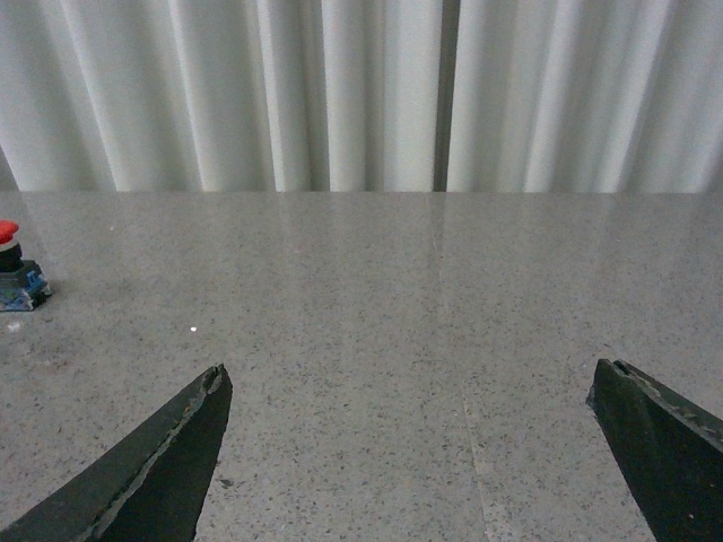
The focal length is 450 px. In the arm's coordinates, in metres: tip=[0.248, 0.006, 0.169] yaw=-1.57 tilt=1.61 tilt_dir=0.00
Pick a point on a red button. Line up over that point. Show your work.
Red button: at (8, 228)
Spot straight below the gripper: below the picture
Offset right in the picture ≈ -0.311 m
Offset up in the picture ≈ 0.276 m
Picture right, in the arm's axes = (cos(yaw), sin(yaw)) = (cos(-1.57), sin(-1.57)) = (0.001, -1.000)
Picture up, in the arm's axes = (-sin(yaw), cos(yaw)) = (1.000, 0.001)
Move = offset right × picture right + offset up × picture up = -0.311 × (0.001, -1.000) + 0.276 × (1.000, 0.001) = (0.276, 0.311) m
Target = tip + move = (0.248, 0.006) + (0.276, 0.311) = (0.524, 0.317) m
Length of the move = √(0.276² + 0.311²) = 0.416 m
Lined up to begin with (within 0.02 m)? 0.416 ≥ 0.02, so no
